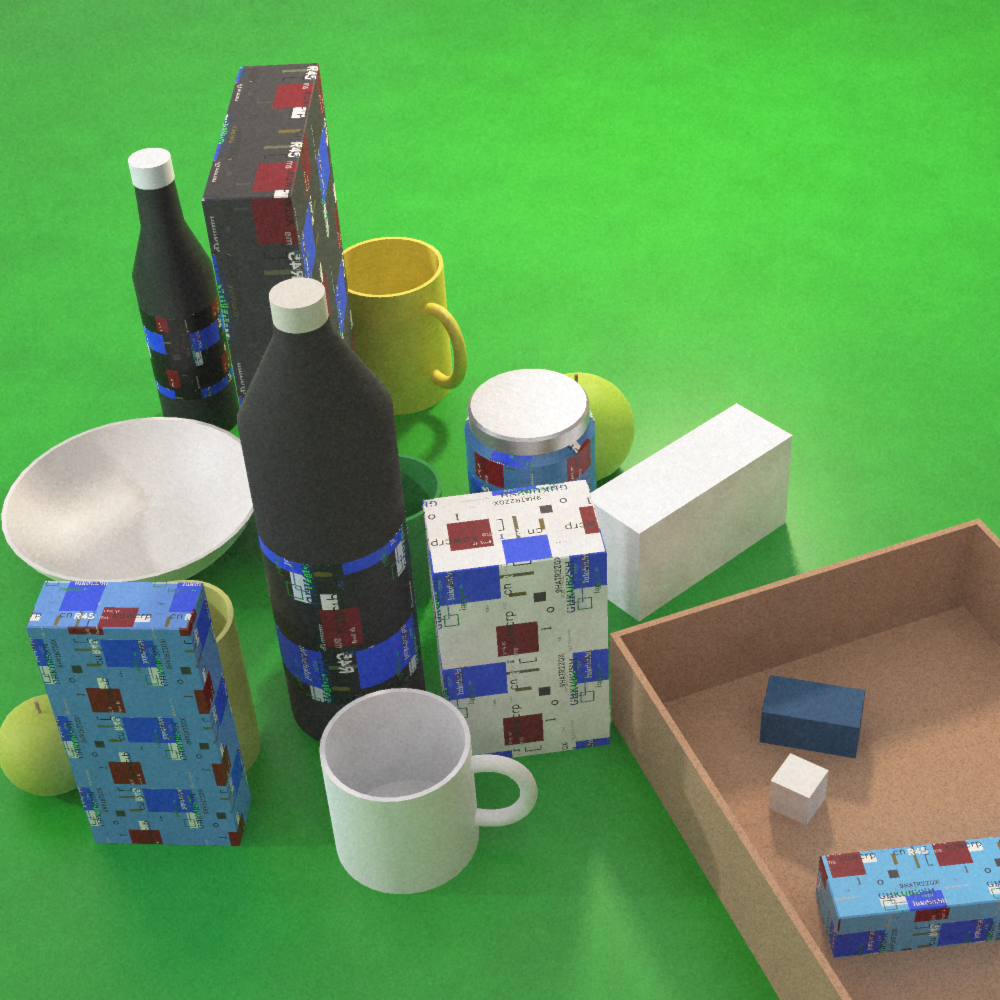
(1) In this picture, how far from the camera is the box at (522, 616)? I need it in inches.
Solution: 38.3
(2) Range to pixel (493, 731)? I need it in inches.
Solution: 40.5
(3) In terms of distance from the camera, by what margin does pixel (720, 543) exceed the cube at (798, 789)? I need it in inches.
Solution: 7.0
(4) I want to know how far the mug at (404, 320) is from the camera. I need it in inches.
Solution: 50.2
